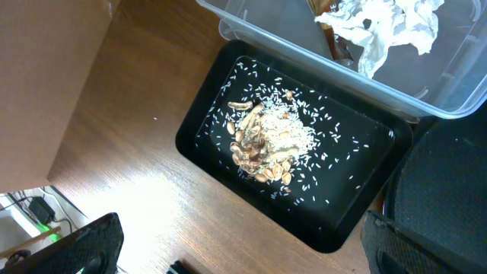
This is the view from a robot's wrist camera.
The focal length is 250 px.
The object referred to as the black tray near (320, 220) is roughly 281mm long.
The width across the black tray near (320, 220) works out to 200mm.
